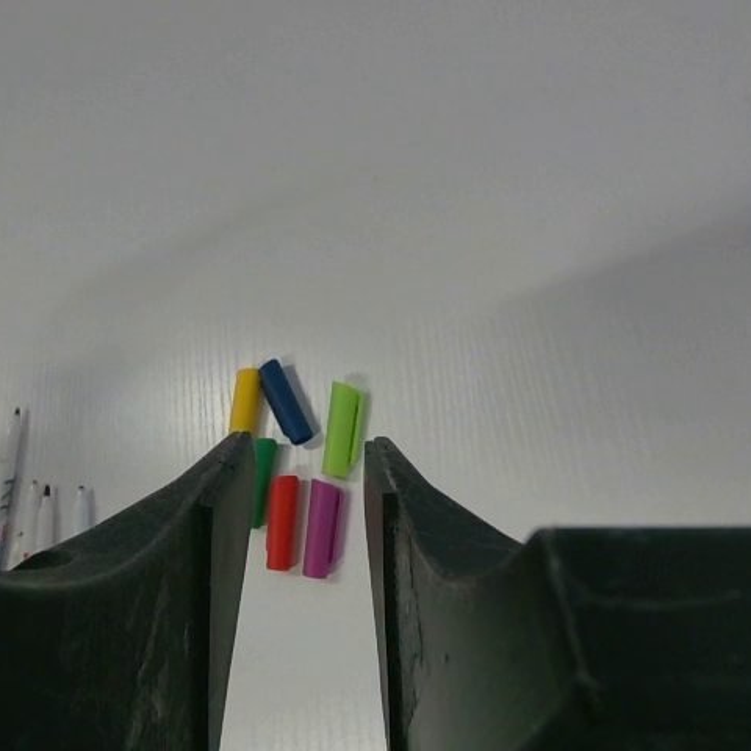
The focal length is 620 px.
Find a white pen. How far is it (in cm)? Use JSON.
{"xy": [2, 504], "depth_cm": 35.7}
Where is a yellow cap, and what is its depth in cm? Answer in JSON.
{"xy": [246, 390], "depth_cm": 29.8}
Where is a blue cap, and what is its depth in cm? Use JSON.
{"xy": [277, 390], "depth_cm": 28.9}
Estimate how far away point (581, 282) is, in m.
0.25
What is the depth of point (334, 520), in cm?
26.7
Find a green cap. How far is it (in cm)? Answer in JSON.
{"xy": [343, 445], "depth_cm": 27.2}
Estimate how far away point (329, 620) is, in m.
0.26
